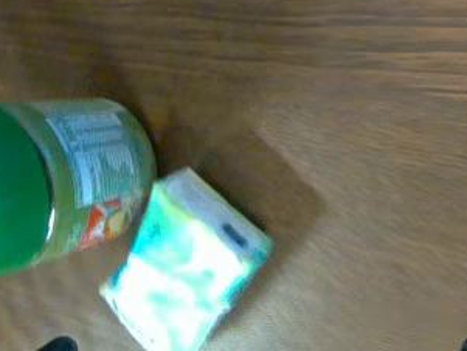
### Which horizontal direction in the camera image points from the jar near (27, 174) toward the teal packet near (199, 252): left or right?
right

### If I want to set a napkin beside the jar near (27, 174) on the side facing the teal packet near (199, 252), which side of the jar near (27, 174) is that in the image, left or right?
right

